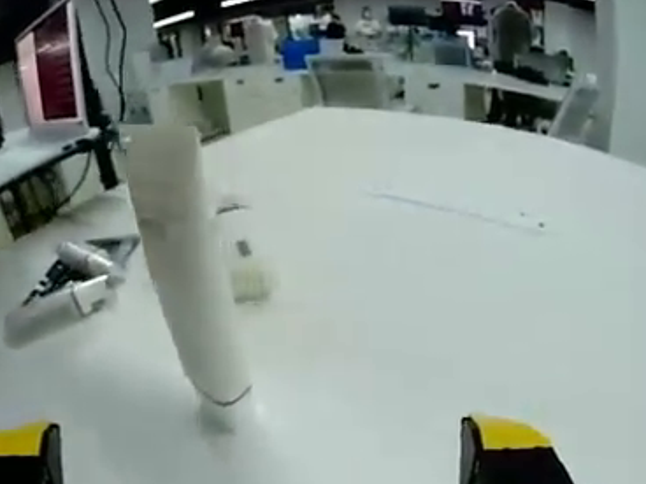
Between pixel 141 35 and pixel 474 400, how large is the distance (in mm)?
5268

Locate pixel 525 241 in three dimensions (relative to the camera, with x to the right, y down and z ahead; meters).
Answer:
(0.249, -0.004, 0.407)

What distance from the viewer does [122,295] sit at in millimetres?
344

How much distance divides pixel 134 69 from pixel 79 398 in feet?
14.369

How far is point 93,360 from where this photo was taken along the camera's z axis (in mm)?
263

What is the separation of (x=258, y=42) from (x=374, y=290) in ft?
16.589

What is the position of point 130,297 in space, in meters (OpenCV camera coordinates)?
(-0.195, 0.056, 0.341)

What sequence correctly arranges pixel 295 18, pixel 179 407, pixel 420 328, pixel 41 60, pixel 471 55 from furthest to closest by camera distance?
pixel 295 18
pixel 471 55
pixel 41 60
pixel 420 328
pixel 179 407

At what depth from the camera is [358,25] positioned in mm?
5319

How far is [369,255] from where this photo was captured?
1.290 feet

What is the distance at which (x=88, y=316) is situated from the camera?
314 mm

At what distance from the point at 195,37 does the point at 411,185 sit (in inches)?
221.37

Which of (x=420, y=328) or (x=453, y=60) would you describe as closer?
(x=420, y=328)

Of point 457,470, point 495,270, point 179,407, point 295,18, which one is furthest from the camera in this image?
point 295,18

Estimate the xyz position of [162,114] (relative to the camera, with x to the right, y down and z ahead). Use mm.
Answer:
(-1630, -1366, 3476)

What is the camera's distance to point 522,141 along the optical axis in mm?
805

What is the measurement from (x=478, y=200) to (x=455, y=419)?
1.190 feet

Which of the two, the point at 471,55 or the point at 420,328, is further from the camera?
the point at 471,55

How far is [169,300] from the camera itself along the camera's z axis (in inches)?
6.75

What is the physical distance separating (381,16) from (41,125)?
5.896 meters

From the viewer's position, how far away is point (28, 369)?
0.245m

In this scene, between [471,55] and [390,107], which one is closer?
[390,107]

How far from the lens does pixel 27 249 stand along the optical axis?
1.467 feet
